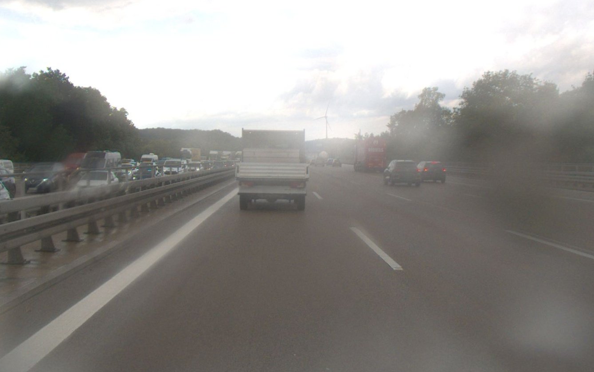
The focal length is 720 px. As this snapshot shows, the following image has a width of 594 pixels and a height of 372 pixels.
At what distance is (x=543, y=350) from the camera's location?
5901 mm

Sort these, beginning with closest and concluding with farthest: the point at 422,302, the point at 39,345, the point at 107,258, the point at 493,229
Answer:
the point at 39,345
the point at 422,302
the point at 107,258
the point at 493,229

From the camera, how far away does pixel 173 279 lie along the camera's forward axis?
897cm

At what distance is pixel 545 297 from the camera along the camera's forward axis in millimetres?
8191

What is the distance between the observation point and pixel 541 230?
53.4 ft

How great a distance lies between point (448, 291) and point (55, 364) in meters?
4.72

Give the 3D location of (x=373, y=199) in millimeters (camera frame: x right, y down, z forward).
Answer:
(2996, 506, 28181)

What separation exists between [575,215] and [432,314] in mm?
15328

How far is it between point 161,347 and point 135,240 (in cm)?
755

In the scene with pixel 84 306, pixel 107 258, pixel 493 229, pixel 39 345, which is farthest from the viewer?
pixel 493 229

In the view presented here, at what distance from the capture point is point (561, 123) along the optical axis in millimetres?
66000

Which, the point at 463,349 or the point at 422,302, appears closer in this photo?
the point at 463,349

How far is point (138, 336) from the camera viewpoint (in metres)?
6.16

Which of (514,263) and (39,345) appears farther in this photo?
(514,263)

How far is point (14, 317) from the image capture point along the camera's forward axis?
685 centimetres

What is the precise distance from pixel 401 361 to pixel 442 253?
6.57 metres

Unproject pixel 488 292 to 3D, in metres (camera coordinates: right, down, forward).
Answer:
(2.28, 1.21, 8.62)

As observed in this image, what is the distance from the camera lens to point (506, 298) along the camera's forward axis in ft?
26.7

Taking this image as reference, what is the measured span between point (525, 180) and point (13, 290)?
4968 cm

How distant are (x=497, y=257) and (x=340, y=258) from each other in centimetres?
260

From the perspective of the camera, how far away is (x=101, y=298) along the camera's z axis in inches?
307

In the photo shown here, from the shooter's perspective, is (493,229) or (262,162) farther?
(262,162)

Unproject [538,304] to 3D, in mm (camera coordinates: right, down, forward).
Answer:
(2618, 1218, 7827)
